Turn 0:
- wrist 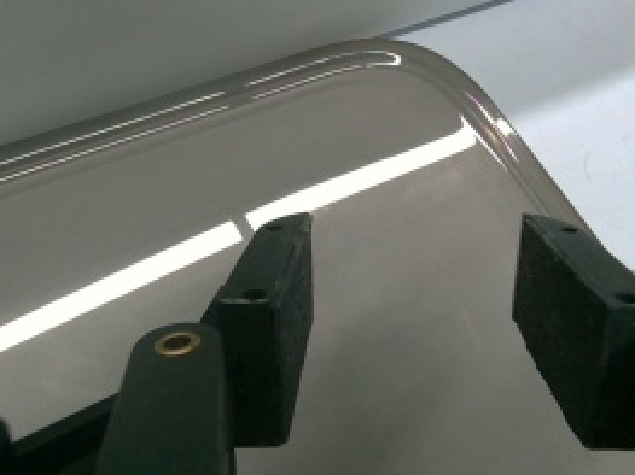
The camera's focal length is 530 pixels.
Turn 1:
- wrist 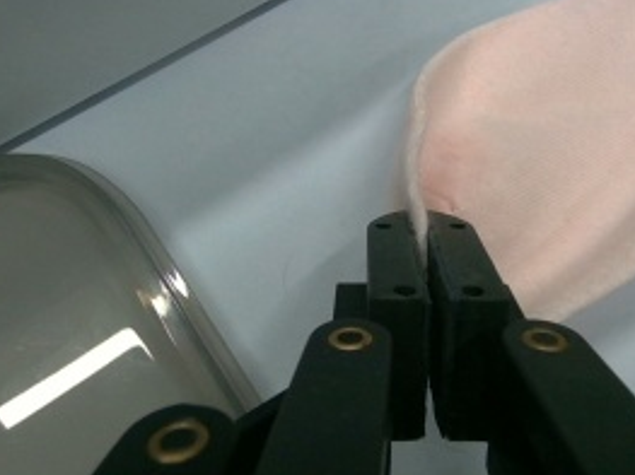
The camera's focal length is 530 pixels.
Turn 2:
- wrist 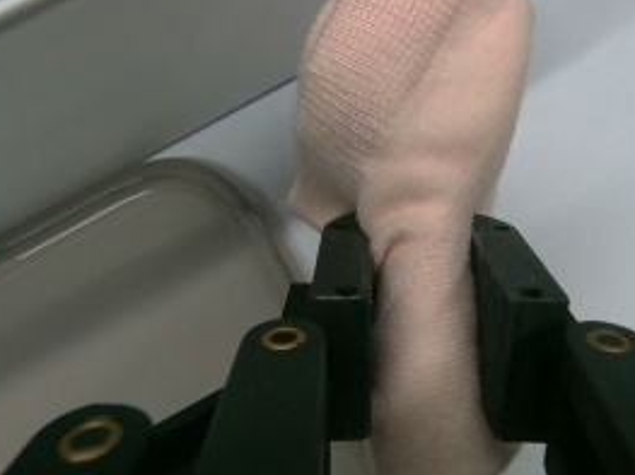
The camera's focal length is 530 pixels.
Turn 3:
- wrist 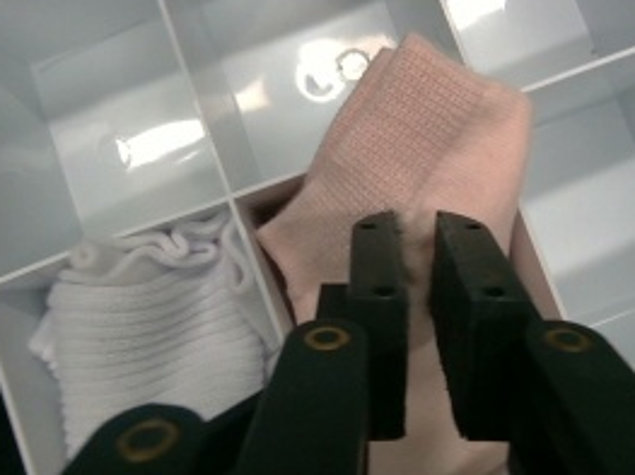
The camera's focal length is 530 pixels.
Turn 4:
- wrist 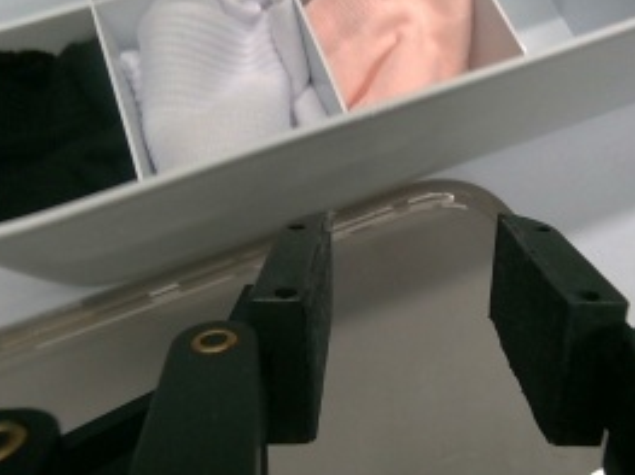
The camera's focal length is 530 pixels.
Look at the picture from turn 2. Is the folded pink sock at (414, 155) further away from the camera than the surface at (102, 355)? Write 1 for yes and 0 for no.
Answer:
0
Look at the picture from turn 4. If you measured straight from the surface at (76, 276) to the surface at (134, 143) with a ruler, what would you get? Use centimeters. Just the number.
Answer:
4.7
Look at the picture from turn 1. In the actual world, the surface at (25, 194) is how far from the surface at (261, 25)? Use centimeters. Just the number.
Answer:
7.3
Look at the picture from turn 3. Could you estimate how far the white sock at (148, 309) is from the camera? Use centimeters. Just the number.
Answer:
12.5
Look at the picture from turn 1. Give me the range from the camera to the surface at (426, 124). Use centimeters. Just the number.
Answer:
11.1
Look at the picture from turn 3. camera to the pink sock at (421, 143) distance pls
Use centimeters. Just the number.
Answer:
9.2
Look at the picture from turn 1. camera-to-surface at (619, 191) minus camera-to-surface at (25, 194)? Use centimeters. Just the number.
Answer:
-2.5
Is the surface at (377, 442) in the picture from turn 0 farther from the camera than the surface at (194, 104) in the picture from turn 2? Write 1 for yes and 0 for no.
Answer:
0
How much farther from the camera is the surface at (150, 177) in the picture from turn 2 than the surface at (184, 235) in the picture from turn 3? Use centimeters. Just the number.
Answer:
4.3
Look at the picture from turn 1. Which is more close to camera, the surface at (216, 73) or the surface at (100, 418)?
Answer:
surface at (100, 418)
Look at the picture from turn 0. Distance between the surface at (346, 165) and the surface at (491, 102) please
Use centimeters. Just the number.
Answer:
5.2
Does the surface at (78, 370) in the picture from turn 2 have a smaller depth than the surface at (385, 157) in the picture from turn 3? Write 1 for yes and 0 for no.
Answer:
0
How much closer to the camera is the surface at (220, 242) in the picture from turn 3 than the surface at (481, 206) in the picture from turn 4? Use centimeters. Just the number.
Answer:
6.9
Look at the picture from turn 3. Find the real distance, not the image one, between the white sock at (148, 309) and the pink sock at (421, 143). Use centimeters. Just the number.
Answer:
7.4
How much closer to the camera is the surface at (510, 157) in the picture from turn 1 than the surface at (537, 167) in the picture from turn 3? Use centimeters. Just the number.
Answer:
6.0
